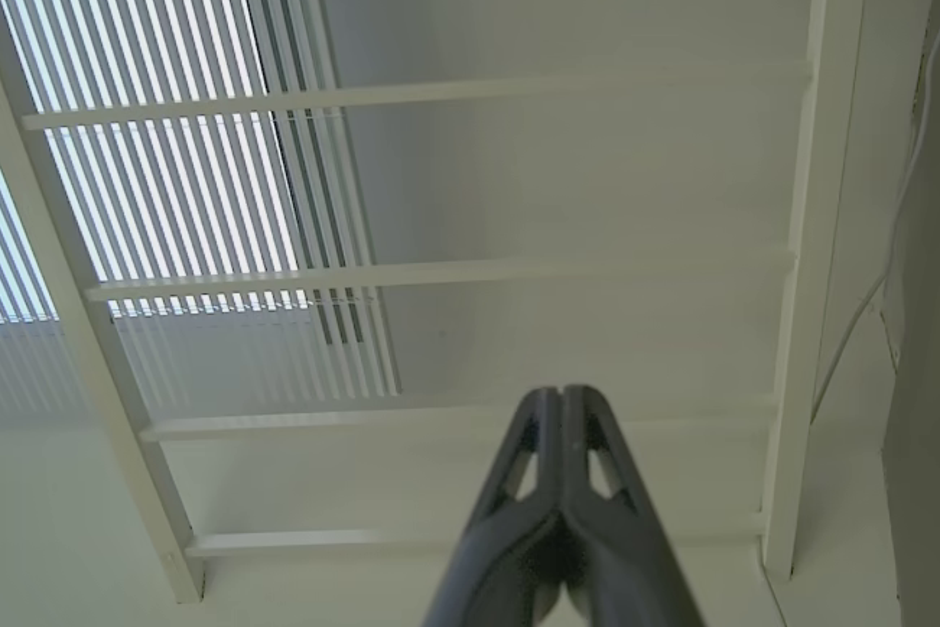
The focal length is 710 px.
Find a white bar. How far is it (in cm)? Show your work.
Pixel: (331, 103)
Endpoints: (22, 119), (808, 69)
Span in pixels = √((808 - 22)² + (119 - 69)²) = 788 px
True span ≈ 78.6 cm
Distance from the camera = focal length × true span / span in pixels = 710 × 78.6 / 788 = 70.8 cm
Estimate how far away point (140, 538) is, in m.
1.063
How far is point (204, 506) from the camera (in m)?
1.032
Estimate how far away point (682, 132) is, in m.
0.921
